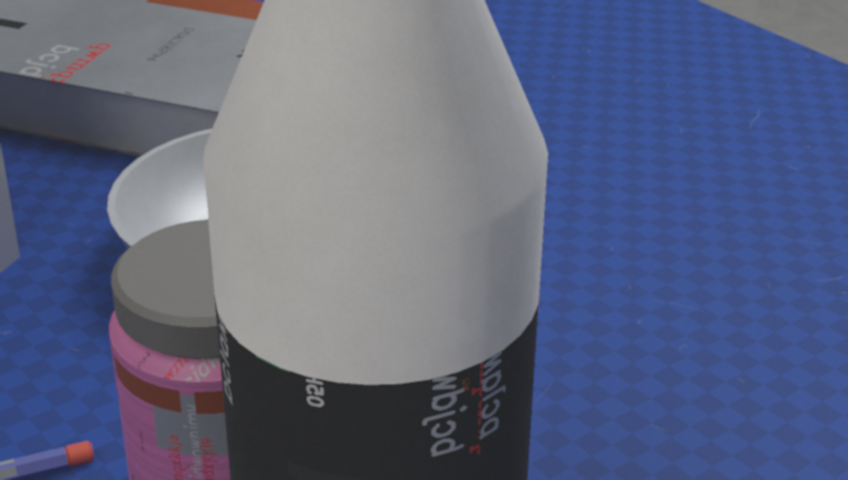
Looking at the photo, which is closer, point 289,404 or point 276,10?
point 276,10

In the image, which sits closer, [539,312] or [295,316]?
[295,316]

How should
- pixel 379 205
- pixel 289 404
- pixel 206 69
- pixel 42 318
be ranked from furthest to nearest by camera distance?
pixel 206 69, pixel 42 318, pixel 289 404, pixel 379 205

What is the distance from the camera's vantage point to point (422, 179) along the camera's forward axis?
281mm

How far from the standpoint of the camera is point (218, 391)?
16.46 inches

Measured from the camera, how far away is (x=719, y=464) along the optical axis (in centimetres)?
50.5

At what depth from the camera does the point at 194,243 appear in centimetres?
44.2

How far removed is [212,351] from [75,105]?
31.4 centimetres

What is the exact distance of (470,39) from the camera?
0.285 metres

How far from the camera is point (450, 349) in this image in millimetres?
301

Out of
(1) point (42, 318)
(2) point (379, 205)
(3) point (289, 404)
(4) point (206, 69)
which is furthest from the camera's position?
(4) point (206, 69)

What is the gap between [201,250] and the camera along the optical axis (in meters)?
0.438

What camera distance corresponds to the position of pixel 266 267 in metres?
0.294

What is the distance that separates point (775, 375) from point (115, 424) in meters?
0.252

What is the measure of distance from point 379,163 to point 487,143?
0.078 feet

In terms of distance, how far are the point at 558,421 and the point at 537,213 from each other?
0.232m

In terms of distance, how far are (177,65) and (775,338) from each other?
0.321m

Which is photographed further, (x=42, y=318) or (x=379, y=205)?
(x=42, y=318)

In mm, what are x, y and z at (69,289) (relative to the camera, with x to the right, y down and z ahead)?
(-149, 21, 594)

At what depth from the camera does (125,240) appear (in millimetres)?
565

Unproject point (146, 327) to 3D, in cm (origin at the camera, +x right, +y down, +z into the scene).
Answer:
(-8.1, 2.6, 41.3)

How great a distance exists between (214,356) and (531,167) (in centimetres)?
15.0

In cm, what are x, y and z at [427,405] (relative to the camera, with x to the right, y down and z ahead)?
(0.1, 3.6, 30.6)
